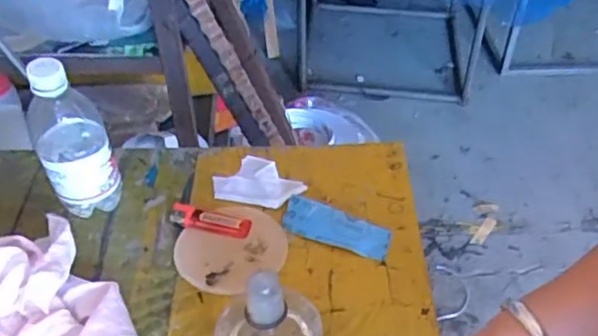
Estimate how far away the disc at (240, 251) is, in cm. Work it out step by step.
Endpoints: (173, 249), (288, 249)
Physical size ≈ 11.3 cm
Size in the image = 288 - 173 = 115 px
Focal length ≈ 630 px
Distance = focal length × physical size / size in the image = 630 × 11.3 / 115 = 61.9 cm
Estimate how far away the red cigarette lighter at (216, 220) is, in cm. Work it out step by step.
Endpoints: (171, 212), (250, 232)
Physical size ≈ 8.2 cm
Size in the image = √((250 - 171)² + (232 - 212)²) = 81 px
Distance = focal length × physical size / size in the image = 630 × 8.2 / 81 = 63.8 cm
